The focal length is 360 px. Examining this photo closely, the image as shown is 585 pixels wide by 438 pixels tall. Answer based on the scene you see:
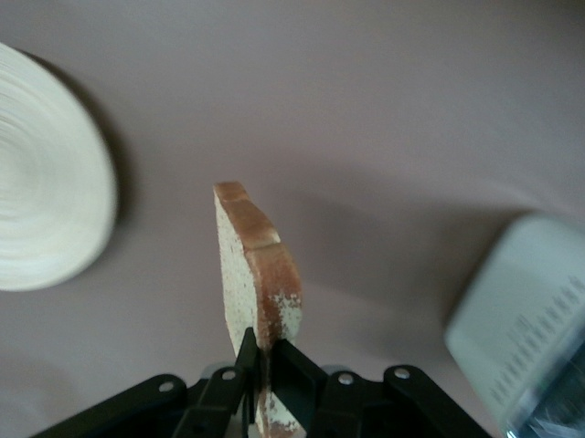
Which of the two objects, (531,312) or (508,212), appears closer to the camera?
(531,312)

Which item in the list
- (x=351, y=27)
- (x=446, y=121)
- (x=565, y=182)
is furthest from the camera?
(x=565, y=182)

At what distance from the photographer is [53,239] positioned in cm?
45.2

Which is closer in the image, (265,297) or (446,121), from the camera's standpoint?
(265,297)

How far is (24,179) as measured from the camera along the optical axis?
1.368 feet

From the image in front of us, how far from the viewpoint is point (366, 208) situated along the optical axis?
1.538 feet

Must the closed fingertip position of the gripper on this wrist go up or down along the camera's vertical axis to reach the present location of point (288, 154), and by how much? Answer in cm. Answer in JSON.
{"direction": "up", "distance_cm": 14.2}

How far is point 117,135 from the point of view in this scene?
16.79 inches

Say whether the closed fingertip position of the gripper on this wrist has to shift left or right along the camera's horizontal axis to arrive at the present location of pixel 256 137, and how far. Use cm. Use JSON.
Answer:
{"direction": "left", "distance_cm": 3.6}

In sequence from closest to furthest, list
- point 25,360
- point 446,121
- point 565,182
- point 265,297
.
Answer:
1. point 265,297
2. point 446,121
3. point 565,182
4. point 25,360

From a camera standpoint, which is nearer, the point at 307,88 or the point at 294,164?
the point at 307,88

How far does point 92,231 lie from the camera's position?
1.437 ft

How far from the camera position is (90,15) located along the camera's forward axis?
0.380 metres

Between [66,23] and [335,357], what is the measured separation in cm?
56.0

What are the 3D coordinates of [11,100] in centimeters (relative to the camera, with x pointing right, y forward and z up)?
(-31.4, 38.8, 13.3)

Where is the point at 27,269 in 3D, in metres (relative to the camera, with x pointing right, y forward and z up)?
(-0.351, 0.460, -0.065)

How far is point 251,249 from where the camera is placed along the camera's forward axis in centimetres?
14.3

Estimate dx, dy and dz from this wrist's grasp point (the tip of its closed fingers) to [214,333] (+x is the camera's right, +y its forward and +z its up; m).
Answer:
(-0.111, 0.368, -0.111)

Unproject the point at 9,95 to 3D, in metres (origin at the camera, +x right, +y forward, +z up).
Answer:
(-0.315, 0.387, 0.139)

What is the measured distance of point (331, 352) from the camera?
552 mm

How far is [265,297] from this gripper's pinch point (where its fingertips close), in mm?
41

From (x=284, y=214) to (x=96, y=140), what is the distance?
238mm

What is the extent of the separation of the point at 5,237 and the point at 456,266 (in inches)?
24.05

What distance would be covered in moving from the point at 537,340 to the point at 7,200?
641 millimetres

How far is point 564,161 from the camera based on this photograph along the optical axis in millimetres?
454

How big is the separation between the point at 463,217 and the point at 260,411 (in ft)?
1.368

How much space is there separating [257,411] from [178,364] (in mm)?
453
